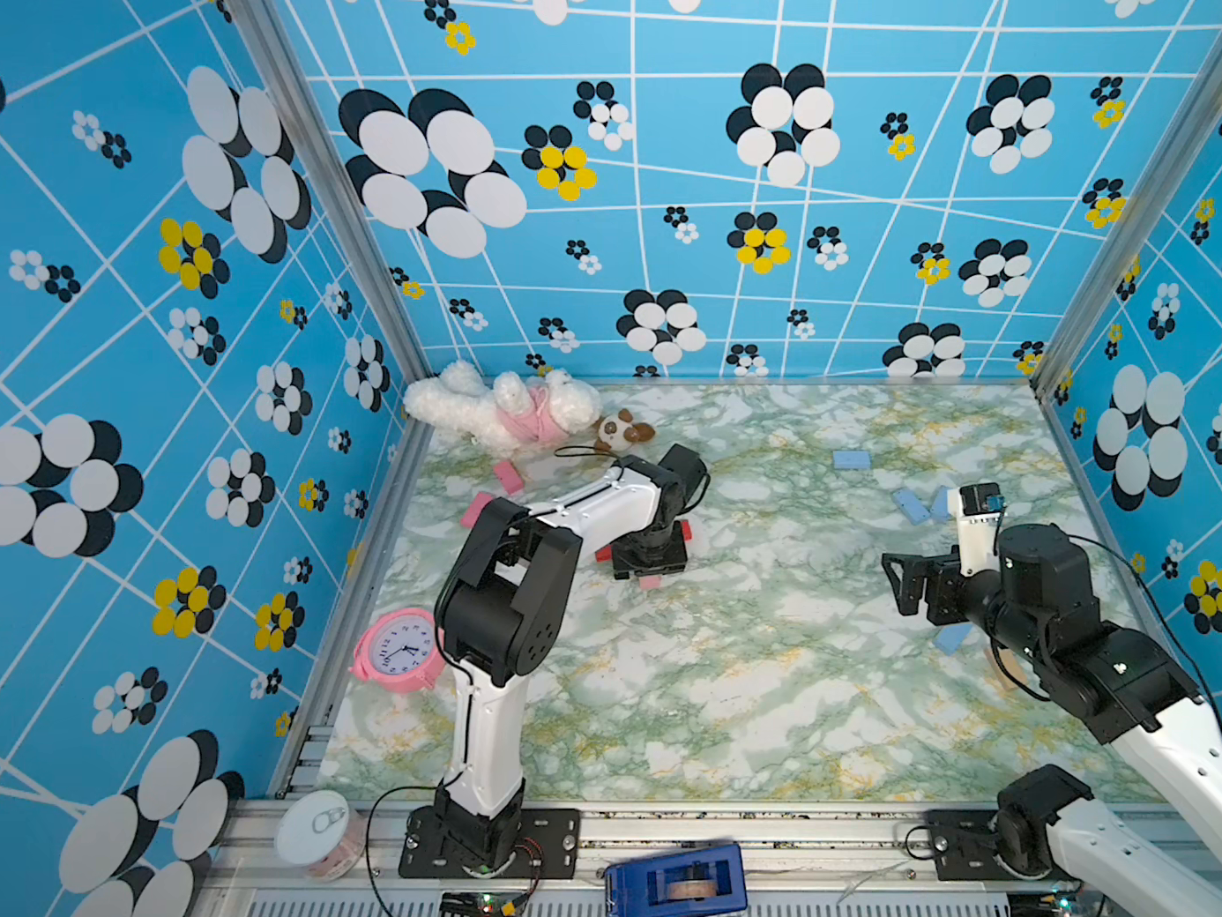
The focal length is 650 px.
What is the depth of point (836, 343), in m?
1.21
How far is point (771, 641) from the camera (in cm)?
91.1
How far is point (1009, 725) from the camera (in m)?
0.84
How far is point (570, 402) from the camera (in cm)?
105.0
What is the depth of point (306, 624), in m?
0.91
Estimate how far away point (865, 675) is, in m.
0.88
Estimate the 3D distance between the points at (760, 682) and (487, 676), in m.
0.44
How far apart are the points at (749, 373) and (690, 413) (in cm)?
16.3
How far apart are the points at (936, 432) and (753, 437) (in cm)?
32.5
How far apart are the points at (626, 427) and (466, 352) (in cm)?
35.6
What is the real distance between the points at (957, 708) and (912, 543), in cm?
24.6
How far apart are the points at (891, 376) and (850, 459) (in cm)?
25.6
